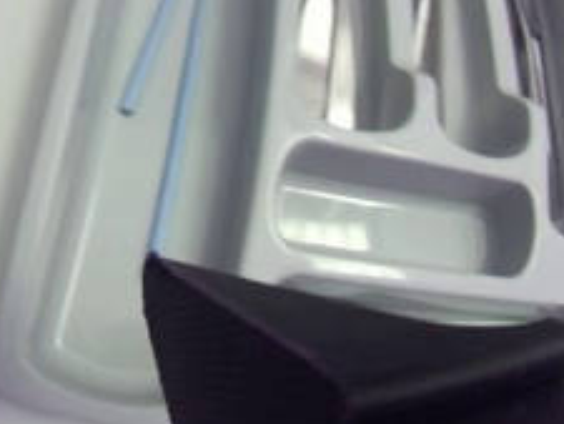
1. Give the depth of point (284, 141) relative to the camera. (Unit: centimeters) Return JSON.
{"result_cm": 21.8}
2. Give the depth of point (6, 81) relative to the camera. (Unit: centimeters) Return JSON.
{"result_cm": 24.0}
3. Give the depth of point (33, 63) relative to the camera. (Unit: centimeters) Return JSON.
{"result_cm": 24.5}
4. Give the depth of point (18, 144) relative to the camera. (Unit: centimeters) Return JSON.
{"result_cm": 23.5}
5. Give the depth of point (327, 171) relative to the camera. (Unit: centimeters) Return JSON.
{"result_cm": 24.3}
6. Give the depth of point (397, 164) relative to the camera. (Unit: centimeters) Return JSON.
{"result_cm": 23.6}
